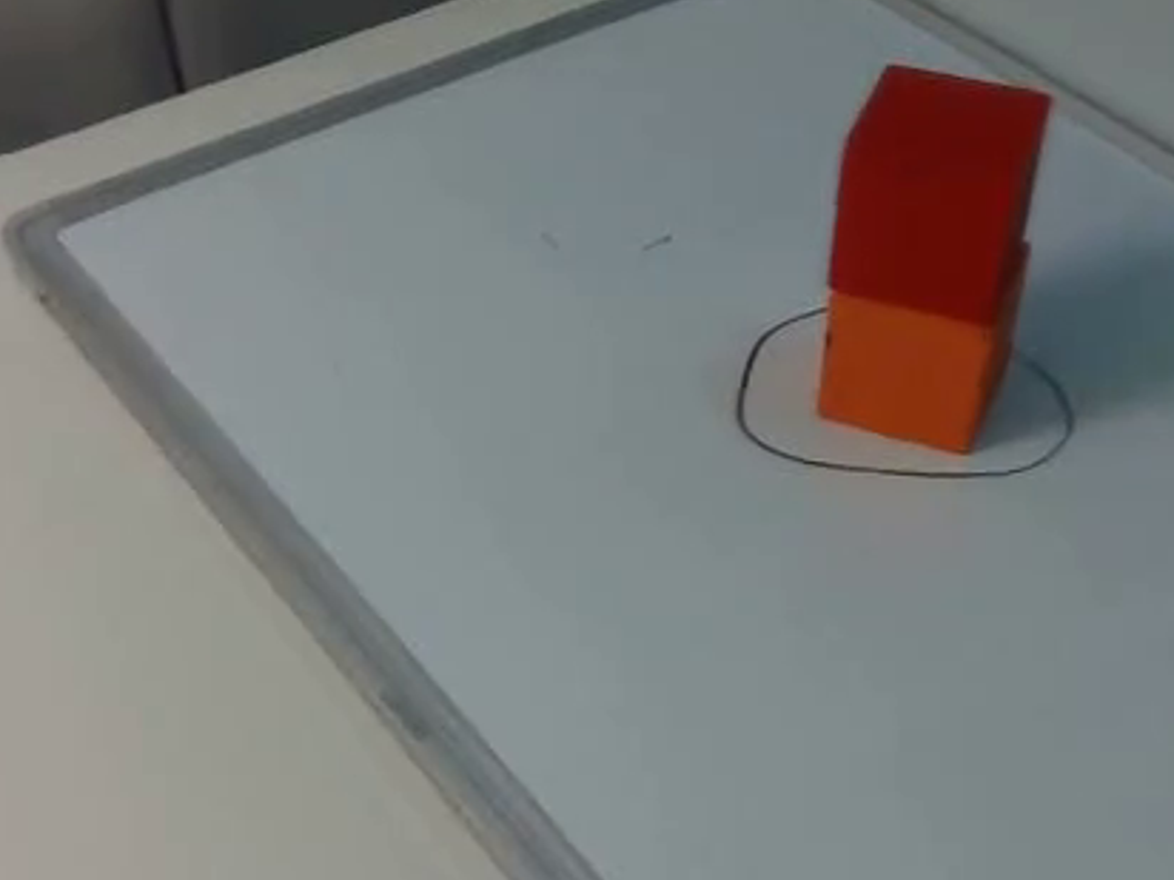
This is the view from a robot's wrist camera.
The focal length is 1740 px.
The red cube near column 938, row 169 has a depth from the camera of 49.6 cm.
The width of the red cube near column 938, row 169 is 5.3 cm.
